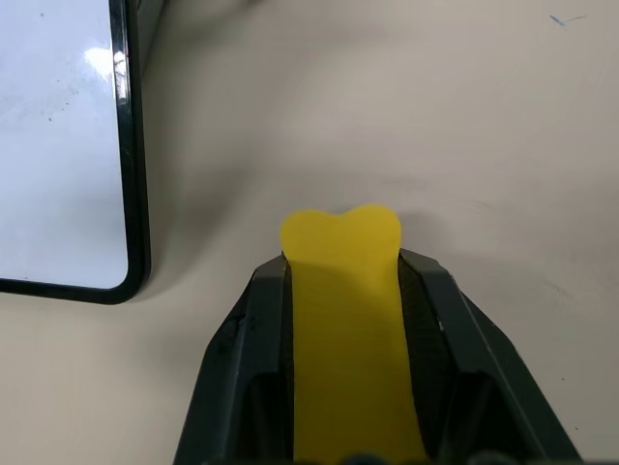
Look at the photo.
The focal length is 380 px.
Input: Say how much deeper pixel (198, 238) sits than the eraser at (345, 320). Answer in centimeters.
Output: 3.5 cm behind.
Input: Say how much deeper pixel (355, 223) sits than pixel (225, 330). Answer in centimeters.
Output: 2.7 cm behind.
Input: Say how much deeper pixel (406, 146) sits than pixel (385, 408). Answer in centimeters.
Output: 4.5 cm behind.
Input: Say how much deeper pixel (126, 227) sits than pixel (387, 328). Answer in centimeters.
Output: 2.5 cm behind.
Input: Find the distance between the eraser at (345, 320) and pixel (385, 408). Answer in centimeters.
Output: Just about 2.0 cm.
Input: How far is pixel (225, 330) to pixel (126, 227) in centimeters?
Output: roughly 5.9 cm
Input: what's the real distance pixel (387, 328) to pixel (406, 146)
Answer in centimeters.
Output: The distance is about 6.5 cm.
